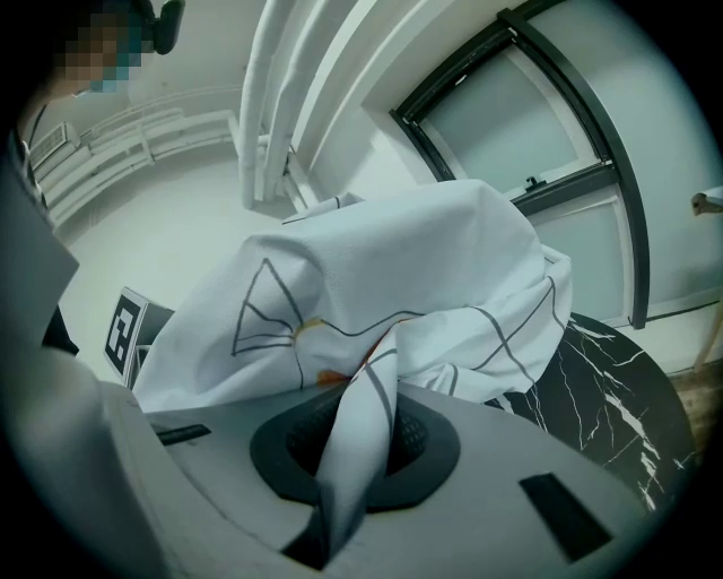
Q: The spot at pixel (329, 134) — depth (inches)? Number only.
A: 35.5
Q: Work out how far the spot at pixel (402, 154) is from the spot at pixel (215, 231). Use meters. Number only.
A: 1.477
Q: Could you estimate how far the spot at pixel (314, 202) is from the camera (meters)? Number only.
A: 1.094
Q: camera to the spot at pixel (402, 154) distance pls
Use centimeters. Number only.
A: 71.9
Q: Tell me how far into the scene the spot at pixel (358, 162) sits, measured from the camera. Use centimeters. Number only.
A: 88.2
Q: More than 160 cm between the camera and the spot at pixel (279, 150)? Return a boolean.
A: false
